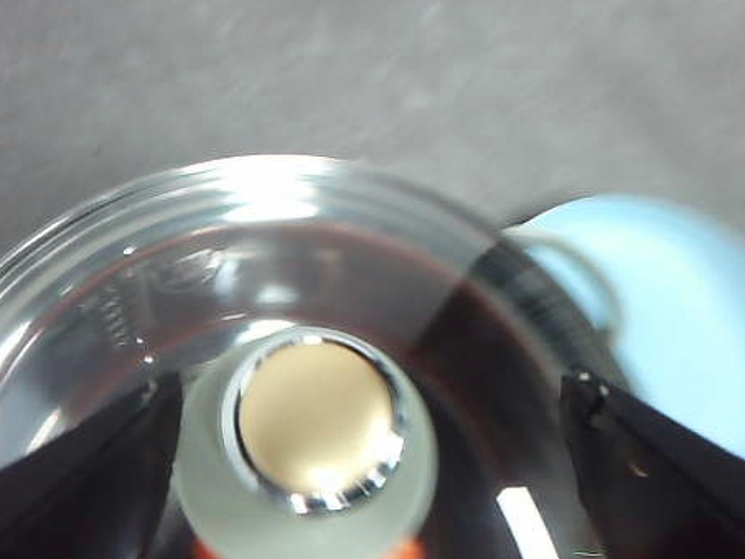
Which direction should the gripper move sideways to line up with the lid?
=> left
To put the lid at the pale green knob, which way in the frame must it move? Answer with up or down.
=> down
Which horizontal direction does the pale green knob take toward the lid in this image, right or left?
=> left
